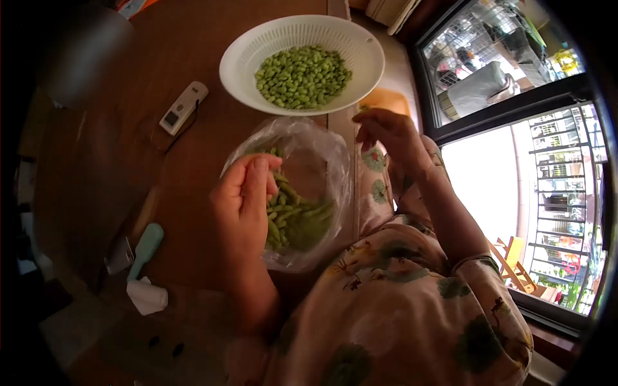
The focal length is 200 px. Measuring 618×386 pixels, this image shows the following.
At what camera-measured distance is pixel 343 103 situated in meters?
0.304

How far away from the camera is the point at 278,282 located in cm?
29.9

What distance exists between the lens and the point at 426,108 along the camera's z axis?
0.879m

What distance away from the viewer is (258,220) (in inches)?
7.39

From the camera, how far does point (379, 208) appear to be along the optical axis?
1.381ft

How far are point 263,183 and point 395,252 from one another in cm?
27.8

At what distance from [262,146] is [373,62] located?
0.260 meters

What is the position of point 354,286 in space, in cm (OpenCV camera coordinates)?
(5.8, 11.9, 27.0)

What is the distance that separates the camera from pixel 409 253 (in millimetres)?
339

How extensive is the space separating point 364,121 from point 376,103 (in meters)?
0.649

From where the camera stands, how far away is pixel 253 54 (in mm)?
288

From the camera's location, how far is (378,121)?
256 mm

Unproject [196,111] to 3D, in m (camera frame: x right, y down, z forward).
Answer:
(-0.239, -0.189, 0.313)

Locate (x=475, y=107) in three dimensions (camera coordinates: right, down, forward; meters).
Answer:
(0.953, -0.580, 0.767)

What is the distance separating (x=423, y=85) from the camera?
2.826 ft

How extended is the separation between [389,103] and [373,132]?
618mm

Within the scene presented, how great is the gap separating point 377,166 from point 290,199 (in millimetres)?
211

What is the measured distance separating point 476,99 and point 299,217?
122.8 cm
